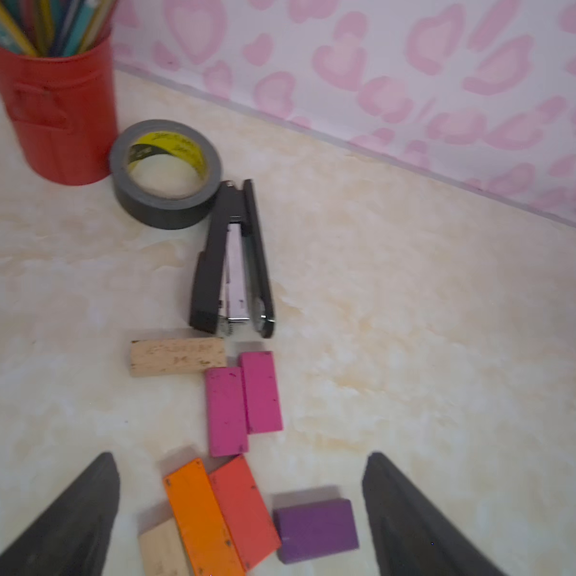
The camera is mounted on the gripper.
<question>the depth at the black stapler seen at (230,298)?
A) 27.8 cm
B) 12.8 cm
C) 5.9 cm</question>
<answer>A</answer>
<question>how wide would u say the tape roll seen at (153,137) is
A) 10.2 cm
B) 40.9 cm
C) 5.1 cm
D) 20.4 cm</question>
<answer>A</answer>
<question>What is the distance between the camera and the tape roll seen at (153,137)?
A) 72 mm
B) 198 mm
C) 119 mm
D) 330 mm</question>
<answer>D</answer>
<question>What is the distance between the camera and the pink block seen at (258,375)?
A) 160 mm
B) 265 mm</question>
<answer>B</answer>
